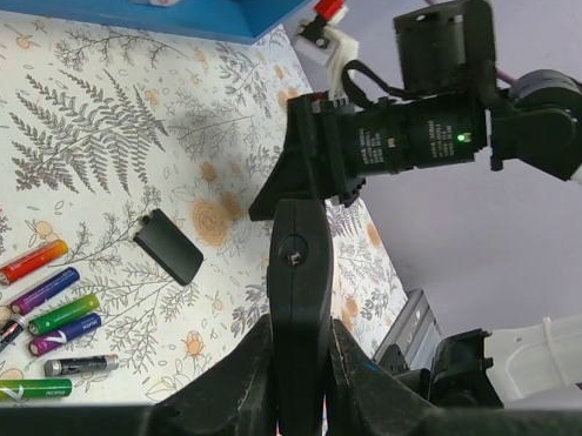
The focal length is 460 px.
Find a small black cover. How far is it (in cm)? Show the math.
Location: (160, 237)
Edge pixels: (141, 219), (196, 272)
Apparent span = sqrt((196 - 141)^2 + (272 - 219)^2) = 76 px
True span: about 5.9 cm
Distance = focal length * true span / apparent span = 460 * 5.9 / 76 = 35.7 cm
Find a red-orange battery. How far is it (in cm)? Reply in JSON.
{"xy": [42, 255], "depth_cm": 26.9}
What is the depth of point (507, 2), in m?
0.62
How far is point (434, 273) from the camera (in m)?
0.79
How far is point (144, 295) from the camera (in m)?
0.33
